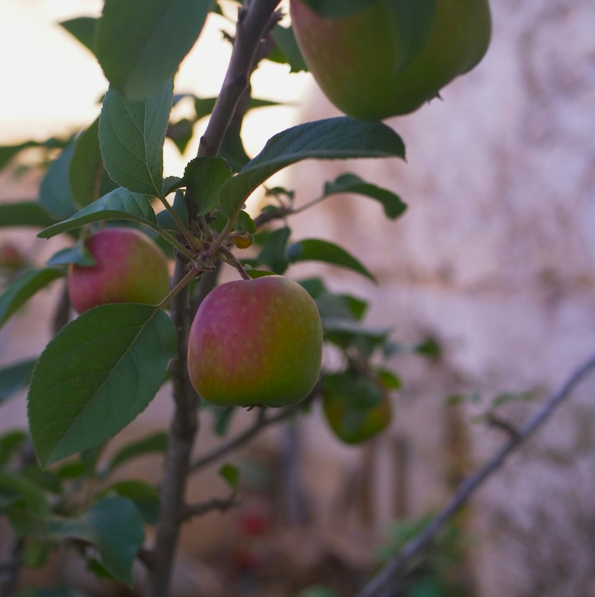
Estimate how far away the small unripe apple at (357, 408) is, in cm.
67.8
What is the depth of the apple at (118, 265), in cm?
43.4
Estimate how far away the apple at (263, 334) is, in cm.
31.3
